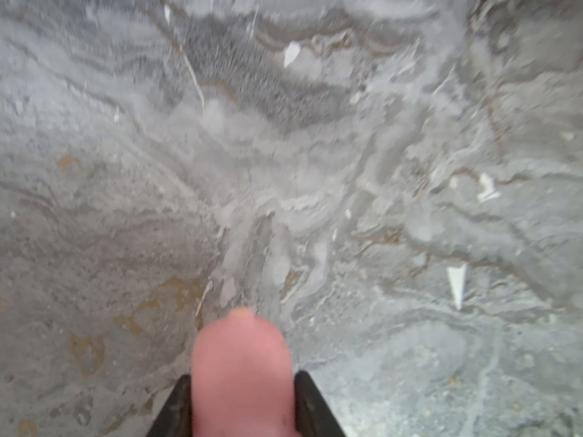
Has the spot at pixel (477, 78) got more than 300 millimeters of space between it and the camera?
a. Yes b. No
b. No
Taking the spot at pixel (119, 104) as the reference, how far behind it is the spot at pixel (548, 238) in depth?
a. 294 millimeters b. 165 millimeters c. 93 millimeters d. 52 millimeters
d. 52 millimeters
Is the spot at pixel (155, 129) nearer to the camera than the spot at pixel (502, 400), or the other way round?
a. the spot at pixel (502, 400) b. the spot at pixel (155, 129)
b. the spot at pixel (155, 129)
does the spot at pixel (502, 387) exceed 300 millimeters in distance from the camera
a. Yes b. No
b. No
Depth estimate for the spot at pixel (504, 148), please.
a. 255 millimeters b. 175 millimeters
b. 175 millimeters
